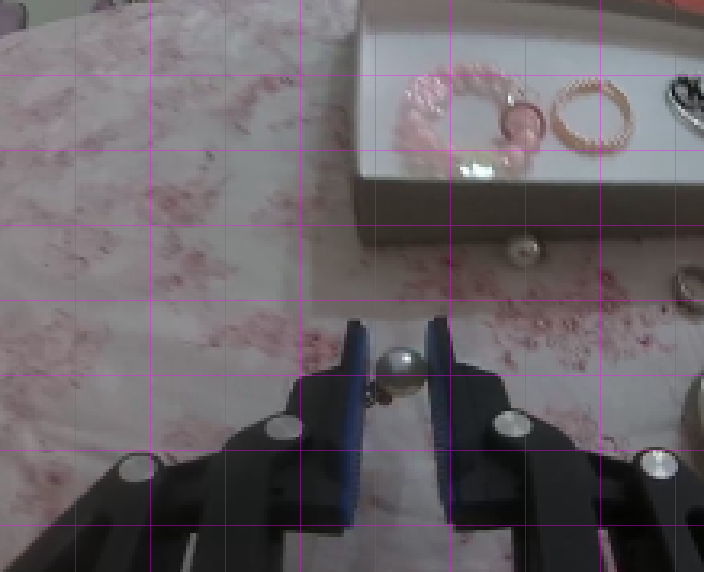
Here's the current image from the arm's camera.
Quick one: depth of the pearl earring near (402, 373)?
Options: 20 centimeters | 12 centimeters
12 centimeters
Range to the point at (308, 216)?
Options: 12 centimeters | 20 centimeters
20 centimeters
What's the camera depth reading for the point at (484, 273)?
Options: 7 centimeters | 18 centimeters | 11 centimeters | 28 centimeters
18 centimeters
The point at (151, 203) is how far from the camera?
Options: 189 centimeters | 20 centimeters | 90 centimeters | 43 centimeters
20 centimeters
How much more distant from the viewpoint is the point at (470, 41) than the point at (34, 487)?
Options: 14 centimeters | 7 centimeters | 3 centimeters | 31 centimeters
14 centimeters
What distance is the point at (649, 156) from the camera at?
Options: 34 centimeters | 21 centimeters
21 centimeters
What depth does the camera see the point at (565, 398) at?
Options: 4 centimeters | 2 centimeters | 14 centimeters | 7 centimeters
14 centimeters
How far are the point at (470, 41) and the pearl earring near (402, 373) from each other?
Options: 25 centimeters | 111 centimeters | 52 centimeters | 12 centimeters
25 centimeters
